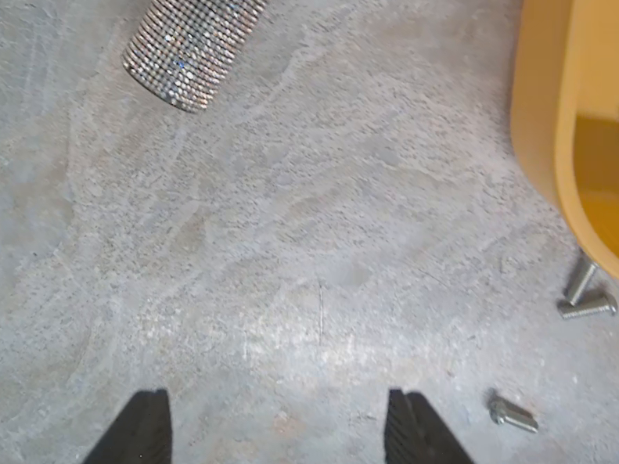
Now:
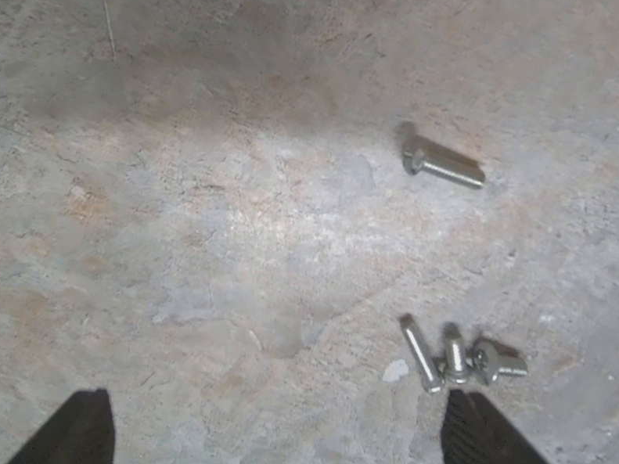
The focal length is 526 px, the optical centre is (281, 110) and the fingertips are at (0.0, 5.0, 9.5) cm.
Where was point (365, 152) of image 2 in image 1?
[466, 403]
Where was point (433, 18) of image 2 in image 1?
[510, 331]
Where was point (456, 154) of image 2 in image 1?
[520, 408]
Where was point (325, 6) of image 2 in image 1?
[450, 319]
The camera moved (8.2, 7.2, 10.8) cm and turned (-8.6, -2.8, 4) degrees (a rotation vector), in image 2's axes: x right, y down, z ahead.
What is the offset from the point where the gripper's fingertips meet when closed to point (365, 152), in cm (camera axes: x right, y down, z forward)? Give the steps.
Match in image 1: (466, 403)
Lens distortion: small, but non-square pixels can throw off triangulation
Depth by eye ≈ 14.9 cm
Right of the camera = (x - centre x) · depth / focal length = (365 - 281) · 14.9 / 526 = 2.4 cm
Down from the camera = (y - centre y) · depth / focal length = (152 - 110) · 14.9 / 526 = 1.2 cm
Offset = (right, down, depth) - fingertips = (2.4, 1.2, 14.9) - (0.0, 5.0, 9.5) = (2.4, -3.8, 5.4) cm
Between the fingers? no
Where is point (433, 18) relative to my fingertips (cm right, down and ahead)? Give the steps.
Match in image 1: (510, 331)
Lens distortion: small, but non-square pixels can throw off triangulation
Depth by eye ≈ 13.8 cm
Right of the camera = (x - centre x) · depth / focal length = (433 - 281) · 13.8 / 526 = 4.0 cm
Down from the camera = (y - centre y) · depth / focal length = (18 - 110) · 13.8 / 526 = -2.4 cm
Offset = (right, down, depth) - fingertips = (4.0, -2.4, 13.8) - (0.0, 5.0, 9.5) = (4.0, -7.4, 4.3) cm
Between the fingers? no
